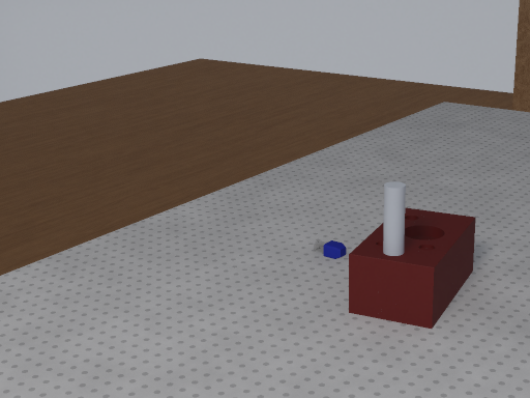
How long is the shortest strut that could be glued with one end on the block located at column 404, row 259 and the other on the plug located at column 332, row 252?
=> 5.5 cm
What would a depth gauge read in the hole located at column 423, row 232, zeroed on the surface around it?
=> 1.1 cm
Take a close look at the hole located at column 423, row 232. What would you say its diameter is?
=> 4.1 cm
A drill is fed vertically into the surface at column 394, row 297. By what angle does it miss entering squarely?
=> 90°
